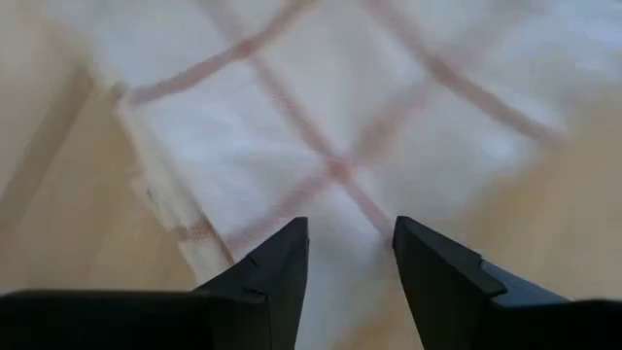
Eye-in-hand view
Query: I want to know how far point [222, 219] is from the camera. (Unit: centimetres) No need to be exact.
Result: about 14 centimetres
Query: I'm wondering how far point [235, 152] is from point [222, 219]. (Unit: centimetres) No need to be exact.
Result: about 3 centimetres
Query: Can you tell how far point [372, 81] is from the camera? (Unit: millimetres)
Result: about 143 millimetres
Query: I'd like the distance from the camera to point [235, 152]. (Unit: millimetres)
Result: about 142 millimetres
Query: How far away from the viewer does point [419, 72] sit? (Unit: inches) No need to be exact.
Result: about 6 inches
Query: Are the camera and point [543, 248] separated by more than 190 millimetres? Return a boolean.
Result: false
